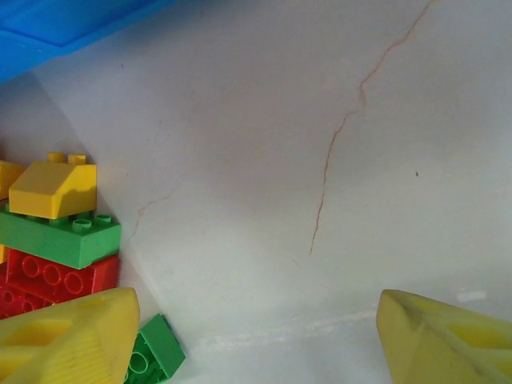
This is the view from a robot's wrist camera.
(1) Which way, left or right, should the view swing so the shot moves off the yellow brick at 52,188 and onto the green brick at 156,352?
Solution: right
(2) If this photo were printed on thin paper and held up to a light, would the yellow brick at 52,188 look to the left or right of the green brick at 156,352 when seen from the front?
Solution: left
